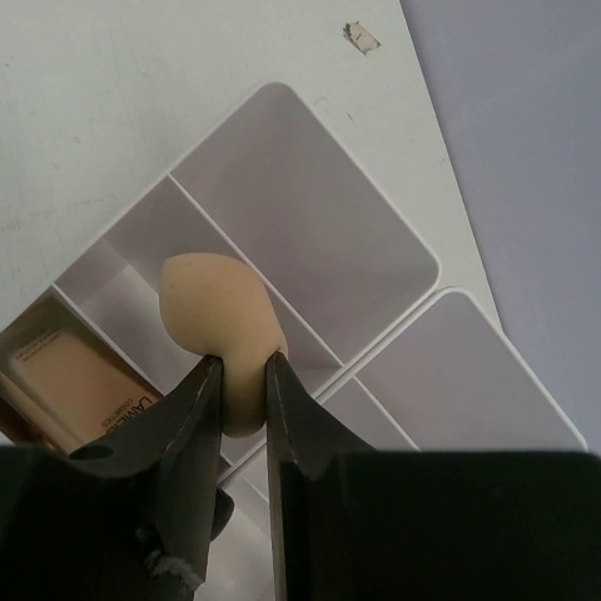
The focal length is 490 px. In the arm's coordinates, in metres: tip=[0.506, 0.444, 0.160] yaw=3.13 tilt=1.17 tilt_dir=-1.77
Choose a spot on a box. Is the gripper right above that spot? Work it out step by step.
Box: pixel (366, 213)
Going straight down, the gripper lands at: (245, 362)
Error right in the picture ≈ 0.047 m
Error up in the picture ≈ 0.059 m
Picture right, in the arm's axes = (cos(yaw), sin(yaw)) = (cos(3.13), sin(3.13)) = (-1.000, 0.012)
Picture up, in the arm's axes = (-sin(yaw), cos(yaw)) = (-0.012, -1.000)
Move = error right × picture right + error up × picture up = 0.047 × (-1.000, 0.012) + 0.059 × (-0.012, -1.000) = (-0.048, -0.058) m
New position = tip + move = (0.506, 0.444) + (-0.048, -0.058) = (0.458, 0.386) m
Distance to move = √((-0.048)² + (-0.058)²) = 0.075 m
Lined up (within 0.02 m)? 0.075 ≥ 0.02, so no
